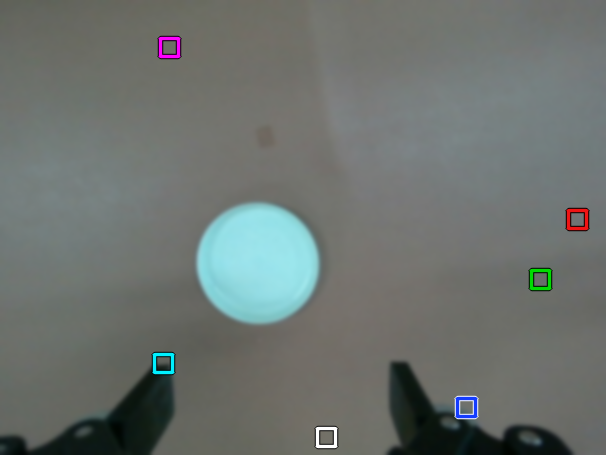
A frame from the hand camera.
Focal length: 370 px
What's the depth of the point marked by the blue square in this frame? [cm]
58.9 cm from the camera.
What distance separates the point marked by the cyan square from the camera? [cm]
59.1 cm from the camera.
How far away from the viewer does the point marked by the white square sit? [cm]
The point marked by the white square sits about 59.7 cm away.
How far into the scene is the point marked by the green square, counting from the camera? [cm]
About 56.8 cm.
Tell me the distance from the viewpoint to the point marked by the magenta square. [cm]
About 54.3 cm.
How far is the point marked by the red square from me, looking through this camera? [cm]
Maybe 55.9 cm.
